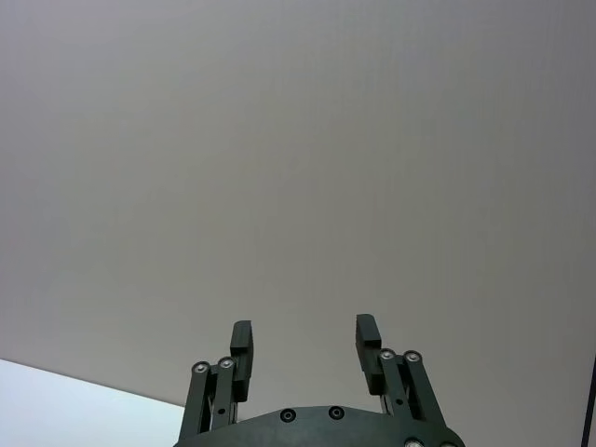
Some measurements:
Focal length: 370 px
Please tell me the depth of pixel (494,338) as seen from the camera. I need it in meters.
approx. 0.297 meters
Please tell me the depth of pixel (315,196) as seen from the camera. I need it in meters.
approx. 0.334 meters
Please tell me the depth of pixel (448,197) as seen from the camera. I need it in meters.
approx. 0.293 meters
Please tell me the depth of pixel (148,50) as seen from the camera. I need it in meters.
approx. 0.370 meters
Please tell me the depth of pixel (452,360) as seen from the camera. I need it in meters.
approx. 0.312 meters
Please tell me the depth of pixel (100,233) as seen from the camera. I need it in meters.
approx. 0.434 meters
